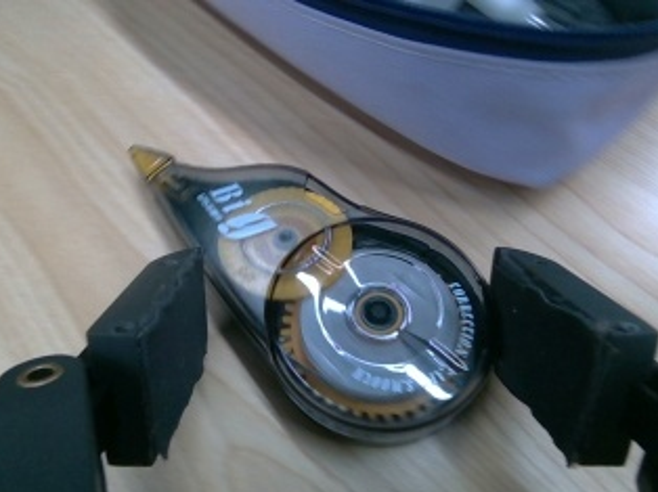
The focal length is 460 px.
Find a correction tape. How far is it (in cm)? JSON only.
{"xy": [351, 292], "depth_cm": 8.5}
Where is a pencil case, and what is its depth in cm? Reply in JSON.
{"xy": [512, 95], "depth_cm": 9.9}
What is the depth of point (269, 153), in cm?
13.6
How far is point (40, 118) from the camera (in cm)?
14.4
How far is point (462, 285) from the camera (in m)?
0.086
